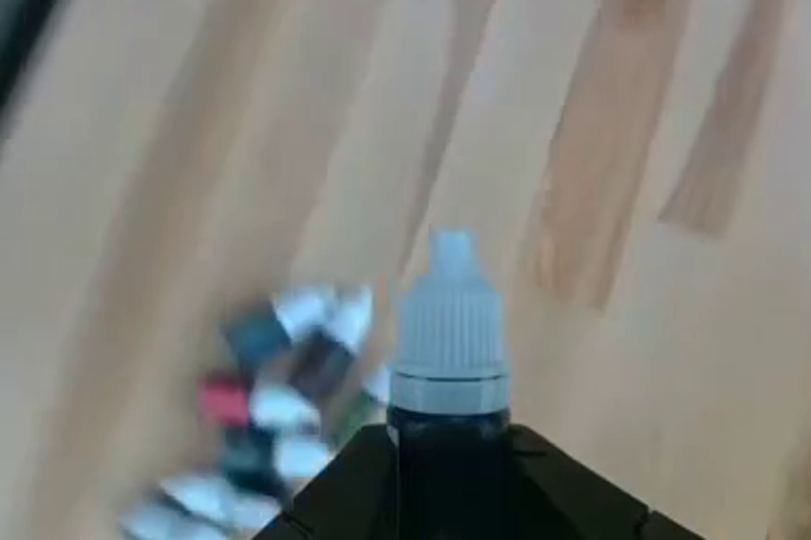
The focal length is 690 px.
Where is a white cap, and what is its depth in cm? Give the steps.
Location: (448, 382)
Edges: (398, 322), (501, 322)
Apparent size = 501 - 398 = 103 px
Real size ≈ 1.5 cm
Depth = focal length × real size / apparent size = 690 × 1.5 / 103 = 10.0 cm
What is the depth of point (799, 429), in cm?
28.7
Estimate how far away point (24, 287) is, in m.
0.29
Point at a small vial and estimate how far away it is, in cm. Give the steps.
Location: (260, 336)
Edges: (233, 353), (333, 286)
Apparent size = √((333 - 233)² + (353 - 286)²) = 120 px
Real size ≈ 4.9 cm
Depth = focal length × real size / apparent size = 690 × 4.9 / 120 = 28.2 cm
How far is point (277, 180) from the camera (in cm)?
29.9
